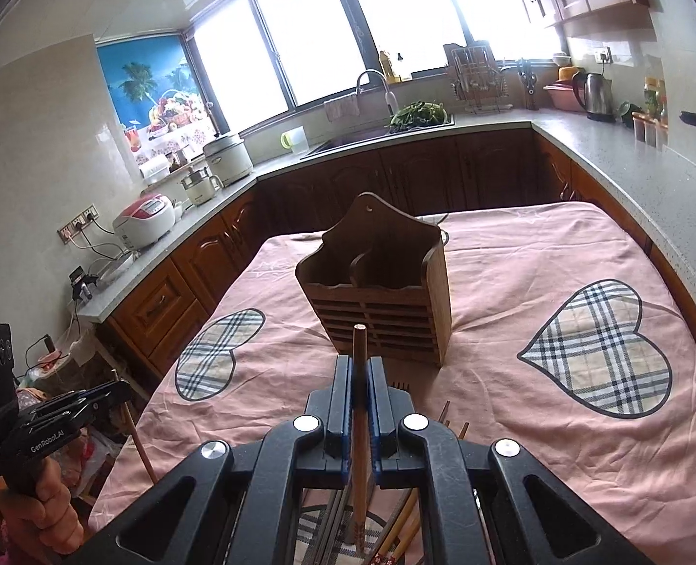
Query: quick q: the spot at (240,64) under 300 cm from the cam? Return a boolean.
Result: true
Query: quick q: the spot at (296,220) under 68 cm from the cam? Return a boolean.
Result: false
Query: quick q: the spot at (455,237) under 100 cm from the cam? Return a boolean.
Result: true
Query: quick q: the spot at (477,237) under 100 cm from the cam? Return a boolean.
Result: true
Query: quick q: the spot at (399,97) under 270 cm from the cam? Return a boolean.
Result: true
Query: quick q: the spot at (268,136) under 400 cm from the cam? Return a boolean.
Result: true
